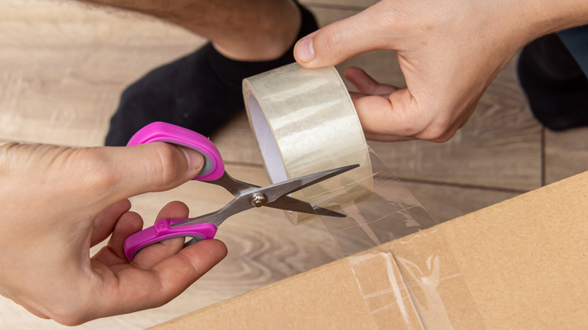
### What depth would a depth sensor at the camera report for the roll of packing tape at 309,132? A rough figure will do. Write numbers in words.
forty-one centimetres

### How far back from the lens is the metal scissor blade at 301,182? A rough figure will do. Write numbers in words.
forty-two centimetres

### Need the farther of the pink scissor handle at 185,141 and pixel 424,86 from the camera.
pixel 424,86

